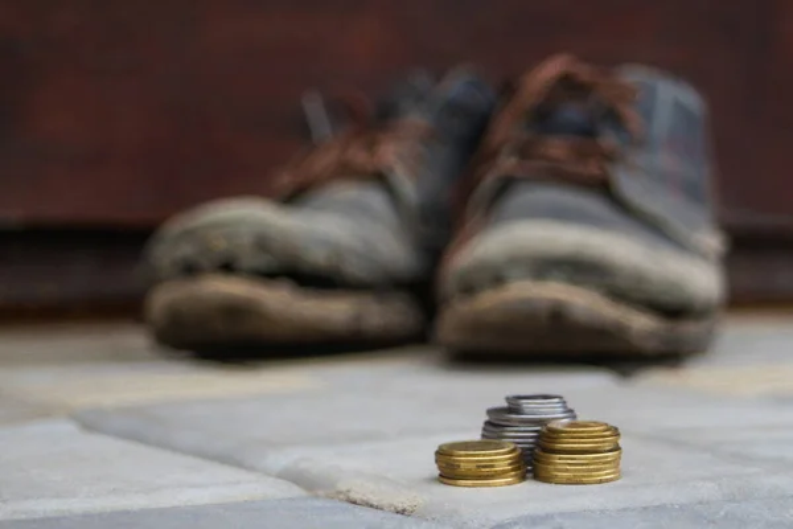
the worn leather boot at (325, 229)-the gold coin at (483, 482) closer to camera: the gold coin
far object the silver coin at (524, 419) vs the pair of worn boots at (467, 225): the pair of worn boots
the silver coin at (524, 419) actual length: 1 inch
